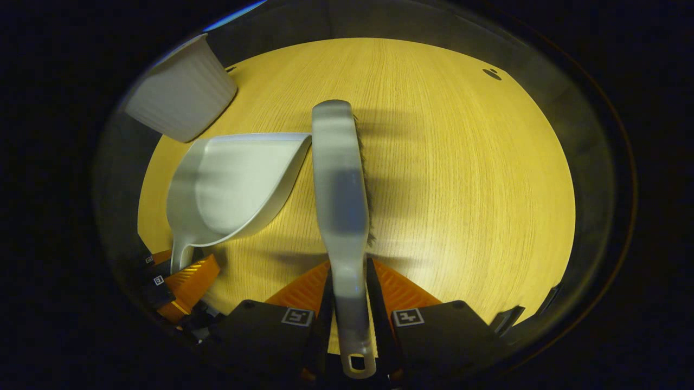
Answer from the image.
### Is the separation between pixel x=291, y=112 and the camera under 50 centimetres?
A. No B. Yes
B

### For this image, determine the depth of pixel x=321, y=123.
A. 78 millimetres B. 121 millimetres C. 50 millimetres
B

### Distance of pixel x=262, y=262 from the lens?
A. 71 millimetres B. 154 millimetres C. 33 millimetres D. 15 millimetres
B

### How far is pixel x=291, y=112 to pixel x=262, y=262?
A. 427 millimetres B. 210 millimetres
B

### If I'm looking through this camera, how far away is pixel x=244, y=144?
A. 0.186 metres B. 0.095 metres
A

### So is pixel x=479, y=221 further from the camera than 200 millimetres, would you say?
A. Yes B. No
B

